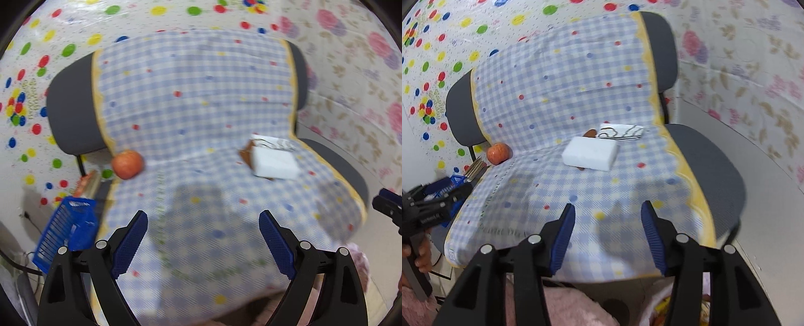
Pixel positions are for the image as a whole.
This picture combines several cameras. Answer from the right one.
Q: Which is the closer of the two, the point at (612, 143) or the point at (496, 96)?
A: The point at (612, 143).
Q: From this vantage point, how far off is the orange-red apple at pixel (498, 153)?
A: 46.8 cm.
Q: Can you tell how far the white foam block at pixel (591, 153) is from the camera?
A: 33.4 cm.
Q: Seen from the camera, which is farther off, the checked cloth at pixel (542, 190) or the printed wrapper at pixel (621, 131)?
A: The printed wrapper.
Q: Estimate, in the real 3D scene, the distance from the orange-red apple at pixel (498, 153) to the checked cloth at pixel (542, 190).
A: 28.1 cm.
Q: Work out whether the point at (701, 44) or the point at (512, 243) is the more distant one.
A: The point at (701, 44).
